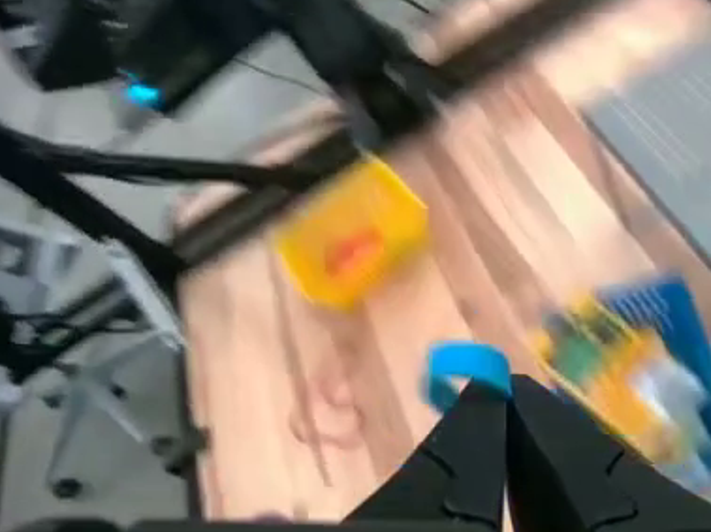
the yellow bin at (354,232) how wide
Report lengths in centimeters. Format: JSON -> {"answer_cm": 15.7}
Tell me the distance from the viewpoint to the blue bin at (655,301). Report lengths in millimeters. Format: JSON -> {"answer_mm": 474}
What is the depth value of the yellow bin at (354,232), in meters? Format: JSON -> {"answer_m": 0.712}
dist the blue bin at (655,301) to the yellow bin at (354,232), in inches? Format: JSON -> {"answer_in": 14.5}
